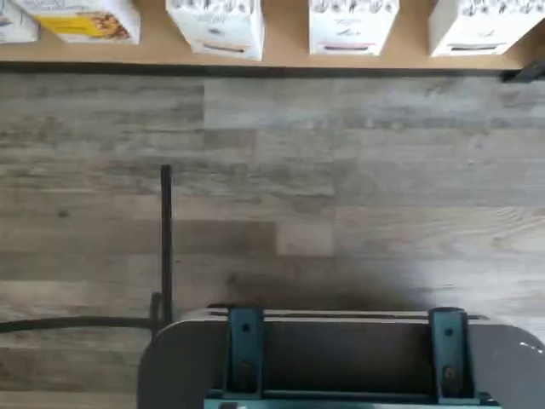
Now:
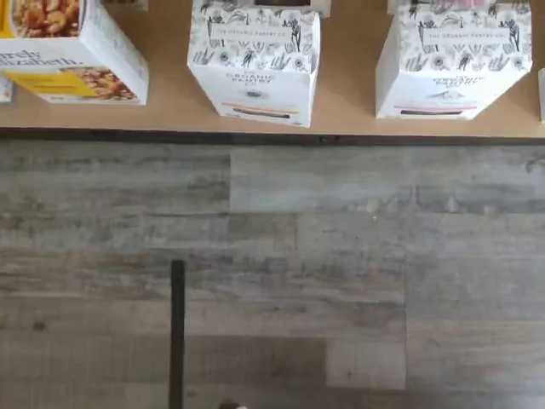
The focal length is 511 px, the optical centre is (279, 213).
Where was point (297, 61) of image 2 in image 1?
[241, 5]
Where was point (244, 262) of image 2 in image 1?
[215, 166]
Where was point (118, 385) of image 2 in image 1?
[122, 256]
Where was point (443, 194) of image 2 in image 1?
[363, 115]
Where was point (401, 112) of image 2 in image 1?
[325, 47]
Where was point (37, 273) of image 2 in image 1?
[58, 174]
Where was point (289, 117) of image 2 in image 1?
[243, 51]
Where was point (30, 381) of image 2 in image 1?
[55, 254]
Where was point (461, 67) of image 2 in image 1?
[350, 10]
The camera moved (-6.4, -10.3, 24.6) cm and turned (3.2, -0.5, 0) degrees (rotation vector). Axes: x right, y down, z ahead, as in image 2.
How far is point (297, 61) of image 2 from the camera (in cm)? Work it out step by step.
In image 1: (241, 5)
Lens distortion: small
Without the rotation = (241, 5) rotated by (-3.2, 0.5, 0) degrees = (246, 38)
Parallax in x = 246 - 297 = -51 px
Pixels from centre = 246 - 279 = -33 px
Depth = (focal length * move right - pixels from centre * move ahead) / parallax = (511 * (-6.4) - (-33) * 24.6) / (-51) = (-3270.4 - (-811.8)) / (-51) = -2458.6 / (-51) = 48.2 cm
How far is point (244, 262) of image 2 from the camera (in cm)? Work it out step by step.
In image 1: (215, 166)
Lens distortion: small
Without the rotation = (215, 166) rotated by (-3.2, 0.5, 0) degrees = (220, 195)
Parallax in y = 195 - 262 = -67 px
Pixels from centre = 195 - 213 = -18 px
Depth = (focal length * move down - pixels from centre * move ahead) / parallax = (511 * (-10.3) - (-18) * 24.6) / (-67) = (-5263.3 - (-442.8)) / (-67) = -4820.5 / (-67) = 71.9 cm
